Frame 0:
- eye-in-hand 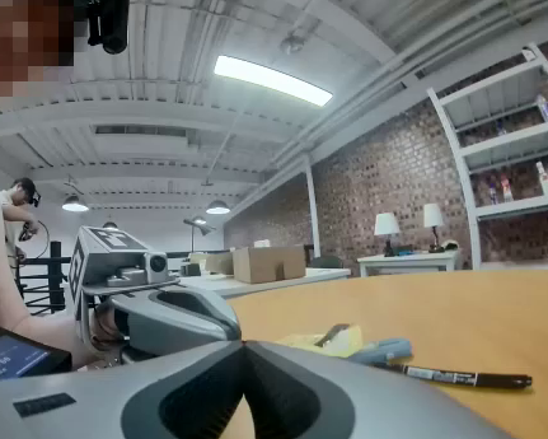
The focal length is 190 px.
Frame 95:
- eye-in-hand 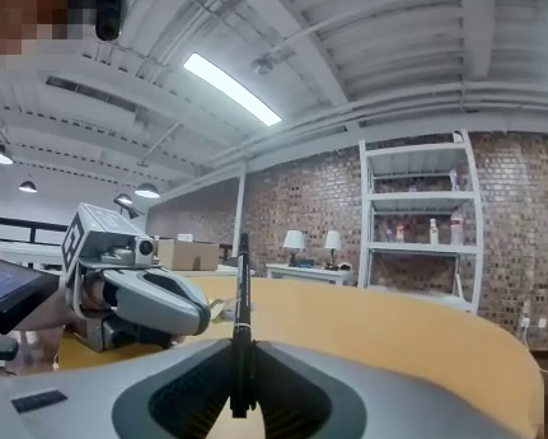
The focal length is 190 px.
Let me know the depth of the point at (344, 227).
The camera is 2.33 m from the point at (344, 227).
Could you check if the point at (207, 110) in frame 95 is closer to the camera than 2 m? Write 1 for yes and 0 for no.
0
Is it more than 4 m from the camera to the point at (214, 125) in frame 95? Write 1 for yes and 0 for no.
0
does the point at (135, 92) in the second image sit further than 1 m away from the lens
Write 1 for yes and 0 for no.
1
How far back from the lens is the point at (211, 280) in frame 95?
I'd say 0.69 m.
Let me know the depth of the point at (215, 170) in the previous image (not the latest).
The depth is 4.06 m.
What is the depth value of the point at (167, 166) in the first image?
Roughly 3.59 m.
